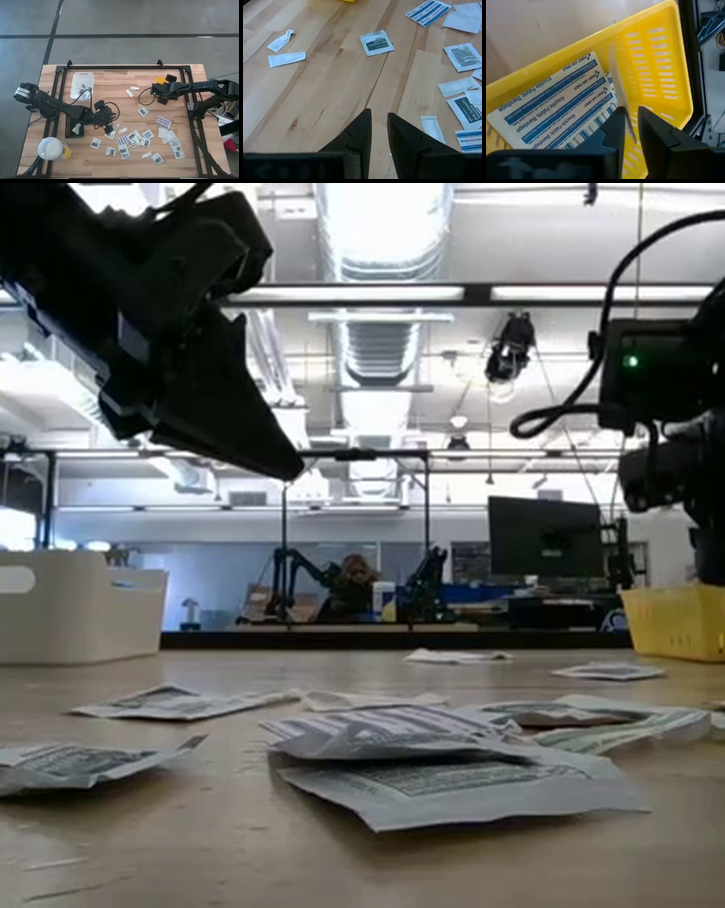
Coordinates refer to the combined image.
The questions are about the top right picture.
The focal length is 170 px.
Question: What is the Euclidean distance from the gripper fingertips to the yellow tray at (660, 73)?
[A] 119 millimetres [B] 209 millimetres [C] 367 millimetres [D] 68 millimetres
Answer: D

